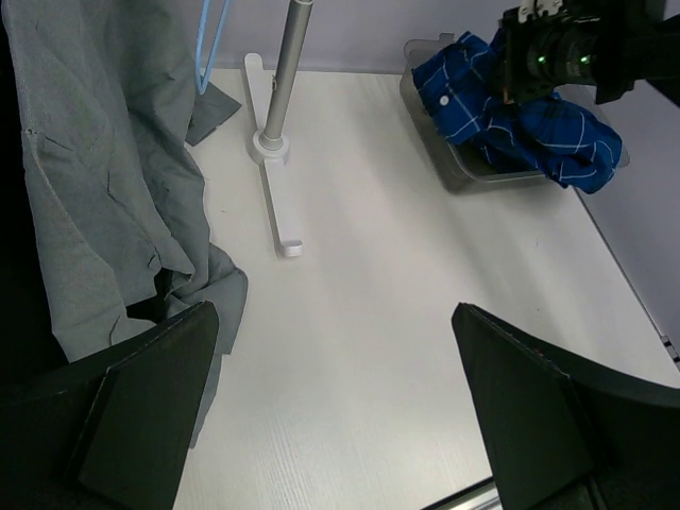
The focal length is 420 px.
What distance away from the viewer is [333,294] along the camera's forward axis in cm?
56.7

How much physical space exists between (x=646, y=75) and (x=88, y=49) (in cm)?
43.3

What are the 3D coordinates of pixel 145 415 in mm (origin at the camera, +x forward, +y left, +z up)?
(94, 45, -36)

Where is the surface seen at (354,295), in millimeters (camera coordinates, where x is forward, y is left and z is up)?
(576, -18, -52)

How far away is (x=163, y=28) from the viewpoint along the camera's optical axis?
1.443 ft

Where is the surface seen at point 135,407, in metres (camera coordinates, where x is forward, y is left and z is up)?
(0.090, 0.045, -0.033)

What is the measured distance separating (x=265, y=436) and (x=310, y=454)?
56 millimetres

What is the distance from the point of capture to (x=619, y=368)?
671mm

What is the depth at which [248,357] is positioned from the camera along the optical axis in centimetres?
49.6

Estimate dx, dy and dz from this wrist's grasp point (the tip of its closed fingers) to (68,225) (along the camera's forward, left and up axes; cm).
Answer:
(6.0, 13.8, 3.6)

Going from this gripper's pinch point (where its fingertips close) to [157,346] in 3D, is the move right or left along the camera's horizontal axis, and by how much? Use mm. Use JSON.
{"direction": "left", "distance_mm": 43}

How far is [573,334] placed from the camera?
0.671 m

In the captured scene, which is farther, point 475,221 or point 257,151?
point 475,221

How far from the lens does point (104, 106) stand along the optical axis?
28.3 centimetres

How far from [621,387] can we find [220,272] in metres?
0.477

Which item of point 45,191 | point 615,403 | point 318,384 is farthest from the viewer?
point 318,384

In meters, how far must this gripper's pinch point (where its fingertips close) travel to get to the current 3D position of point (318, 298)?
0.412

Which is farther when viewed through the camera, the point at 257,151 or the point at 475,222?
the point at 475,222

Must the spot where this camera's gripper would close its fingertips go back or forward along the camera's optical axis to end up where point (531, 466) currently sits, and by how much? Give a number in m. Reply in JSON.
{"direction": "back", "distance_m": 0.058}

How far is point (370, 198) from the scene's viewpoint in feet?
2.175

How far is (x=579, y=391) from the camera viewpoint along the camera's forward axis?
74 millimetres

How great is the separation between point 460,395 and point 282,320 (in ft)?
0.861

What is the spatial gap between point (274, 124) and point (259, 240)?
0.532 feet

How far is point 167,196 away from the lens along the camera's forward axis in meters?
0.485

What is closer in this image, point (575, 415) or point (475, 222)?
point (575, 415)

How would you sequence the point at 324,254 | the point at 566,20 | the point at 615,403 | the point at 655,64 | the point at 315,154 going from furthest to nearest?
1. the point at 315,154
2. the point at 324,254
3. the point at 566,20
4. the point at 655,64
5. the point at 615,403

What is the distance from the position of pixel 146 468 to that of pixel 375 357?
0.467 metres
